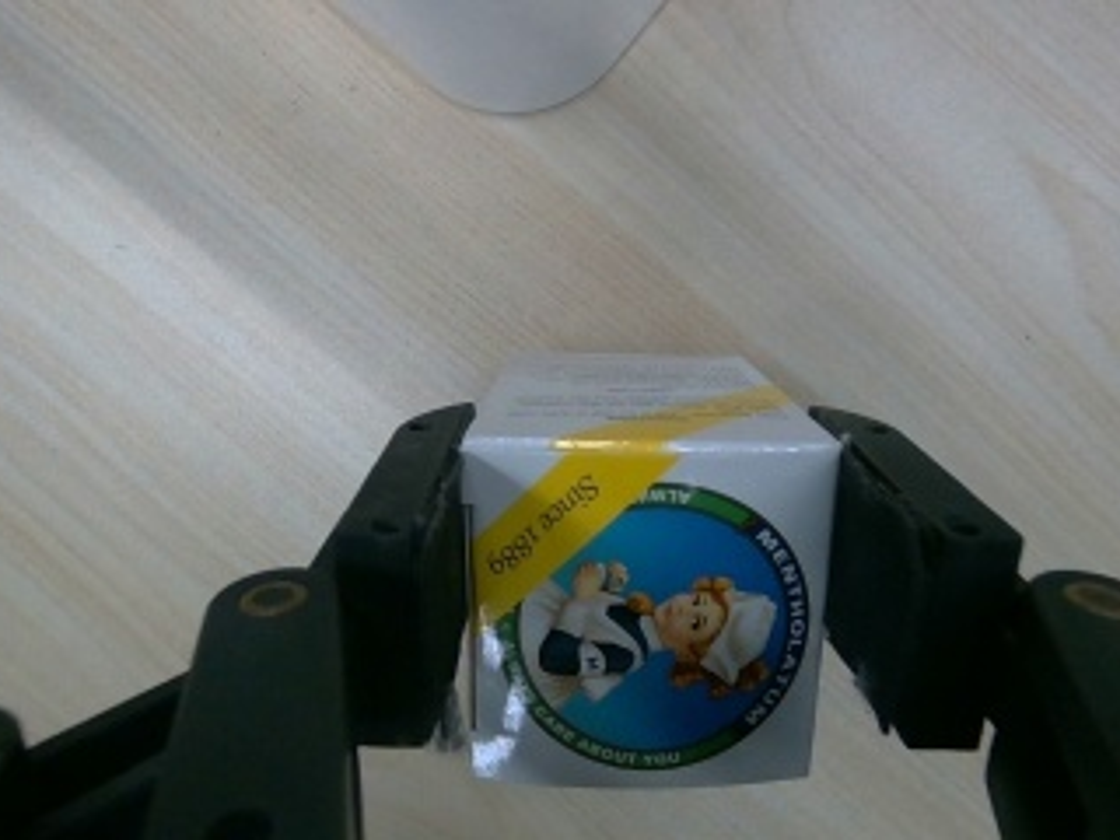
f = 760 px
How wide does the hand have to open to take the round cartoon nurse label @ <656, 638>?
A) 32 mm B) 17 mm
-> A
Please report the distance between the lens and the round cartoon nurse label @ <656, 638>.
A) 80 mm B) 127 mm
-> A
